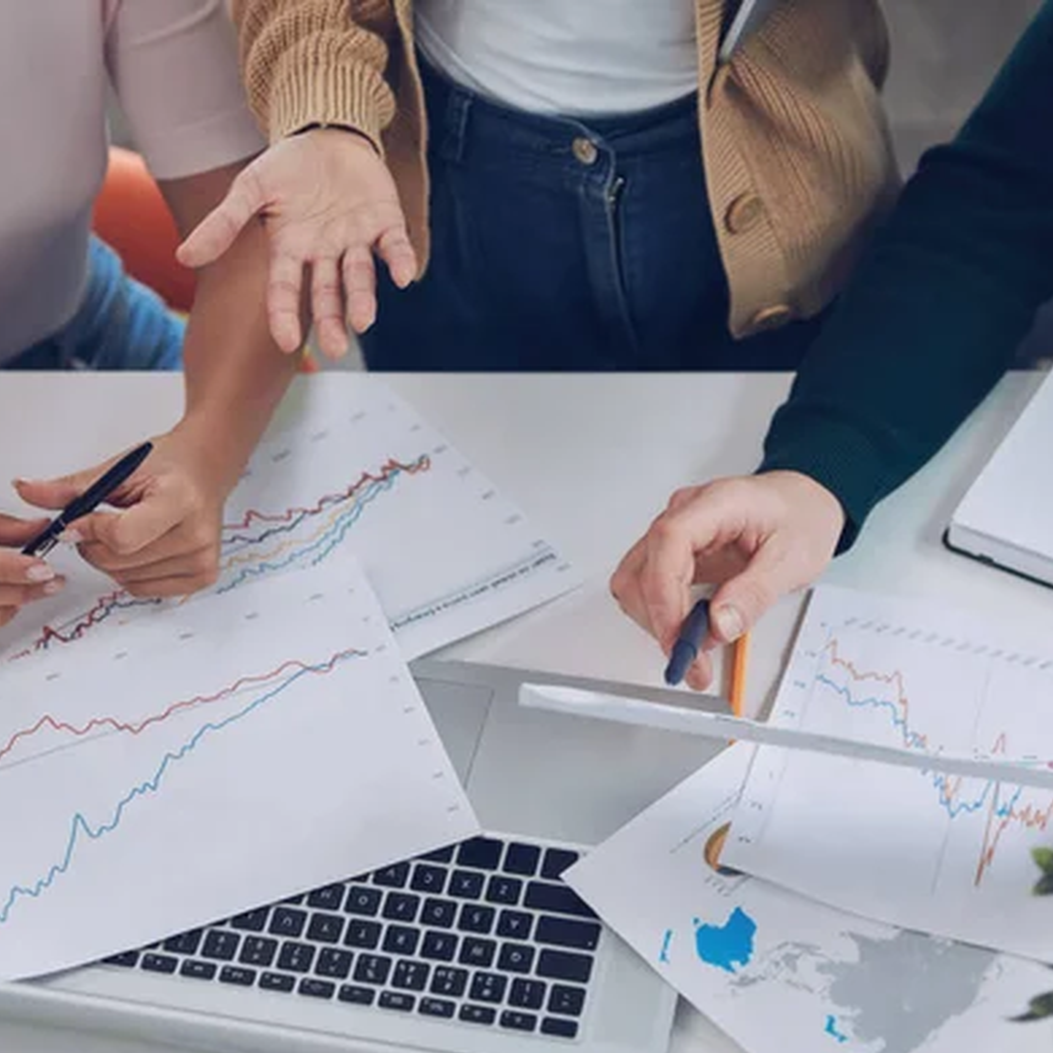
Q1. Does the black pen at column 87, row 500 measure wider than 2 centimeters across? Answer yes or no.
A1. no

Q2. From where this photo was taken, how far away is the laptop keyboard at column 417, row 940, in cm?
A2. 102.1 centimeters or so.

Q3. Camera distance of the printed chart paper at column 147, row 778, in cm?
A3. 107.8 centimeters, roughly.

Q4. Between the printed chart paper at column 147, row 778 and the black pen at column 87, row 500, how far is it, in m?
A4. Just about 0.146 meters.

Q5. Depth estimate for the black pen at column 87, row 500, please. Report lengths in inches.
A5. Its depth is about 44.3 inches.

